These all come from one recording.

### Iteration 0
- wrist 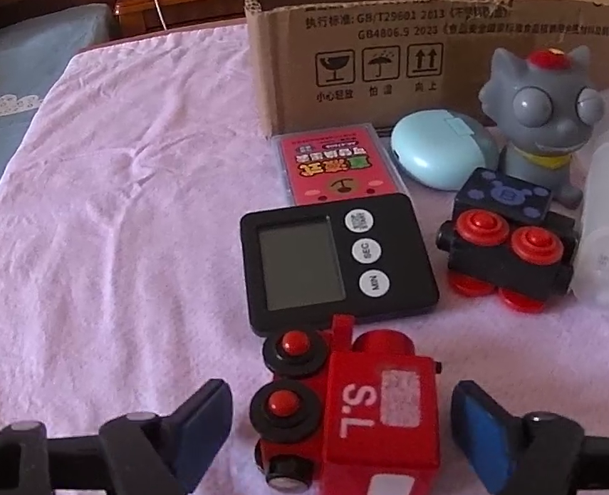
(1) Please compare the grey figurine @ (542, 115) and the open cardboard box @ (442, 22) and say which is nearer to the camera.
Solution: The grey figurine.

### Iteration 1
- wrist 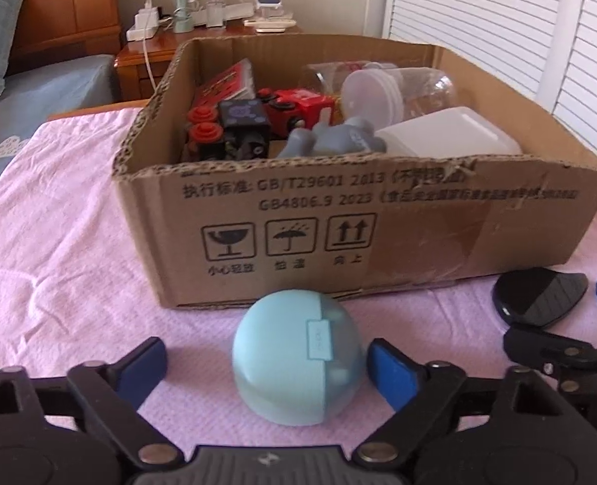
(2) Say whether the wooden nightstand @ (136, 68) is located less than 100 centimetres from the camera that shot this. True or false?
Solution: True.
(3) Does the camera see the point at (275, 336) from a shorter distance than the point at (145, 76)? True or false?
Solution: True.
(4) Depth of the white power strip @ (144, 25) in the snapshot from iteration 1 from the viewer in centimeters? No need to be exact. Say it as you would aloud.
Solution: Eighty centimetres.
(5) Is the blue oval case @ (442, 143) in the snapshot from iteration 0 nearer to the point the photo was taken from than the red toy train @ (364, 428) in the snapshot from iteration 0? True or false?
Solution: False.
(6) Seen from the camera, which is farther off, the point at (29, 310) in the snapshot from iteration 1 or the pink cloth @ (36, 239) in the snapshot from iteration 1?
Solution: The pink cloth @ (36, 239) in the snapshot from iteration 1.
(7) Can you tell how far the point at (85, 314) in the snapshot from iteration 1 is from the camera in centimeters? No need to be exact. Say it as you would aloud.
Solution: Sixteen centimetres.
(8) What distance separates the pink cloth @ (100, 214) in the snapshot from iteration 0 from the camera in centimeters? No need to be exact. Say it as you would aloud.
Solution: Twenty-five centimetres.
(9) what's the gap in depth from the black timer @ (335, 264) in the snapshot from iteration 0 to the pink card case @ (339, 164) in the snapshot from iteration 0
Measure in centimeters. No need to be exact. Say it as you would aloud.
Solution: Six centimetres.
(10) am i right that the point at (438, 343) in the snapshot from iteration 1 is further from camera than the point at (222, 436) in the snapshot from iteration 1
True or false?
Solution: True.
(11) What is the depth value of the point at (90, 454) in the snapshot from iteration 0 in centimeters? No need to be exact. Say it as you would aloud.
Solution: Nine centimetres.
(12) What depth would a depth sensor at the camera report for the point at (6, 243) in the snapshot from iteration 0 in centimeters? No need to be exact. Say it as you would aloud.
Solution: Twenty-four centimetres.
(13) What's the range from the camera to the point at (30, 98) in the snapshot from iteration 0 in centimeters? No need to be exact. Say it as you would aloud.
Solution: Sixty-two centimetres.
